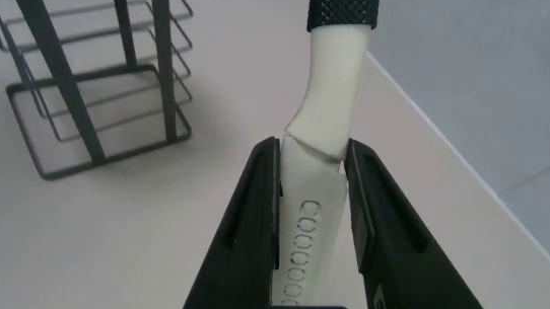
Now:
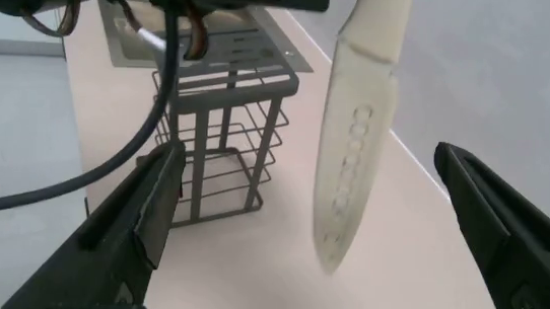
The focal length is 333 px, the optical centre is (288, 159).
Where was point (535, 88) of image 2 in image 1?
out of view
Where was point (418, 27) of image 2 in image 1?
out of view
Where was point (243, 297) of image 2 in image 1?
[171, 247]
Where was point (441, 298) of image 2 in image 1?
hidden
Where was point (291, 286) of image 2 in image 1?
hidden
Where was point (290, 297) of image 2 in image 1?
hidden
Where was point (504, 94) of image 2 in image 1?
out of view
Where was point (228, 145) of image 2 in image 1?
[142, 61]
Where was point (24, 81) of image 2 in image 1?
out of view
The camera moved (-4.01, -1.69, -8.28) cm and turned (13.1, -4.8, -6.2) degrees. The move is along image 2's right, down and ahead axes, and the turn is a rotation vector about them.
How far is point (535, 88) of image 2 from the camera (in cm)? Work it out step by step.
Match in image 1: out of view, so can't triangulate
Estimated depth ≈ 44.6 cm
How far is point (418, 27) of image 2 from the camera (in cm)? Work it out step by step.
Match in image 1: out of view, so can't triangulate
Estimated depth ≈ 58.2 cm
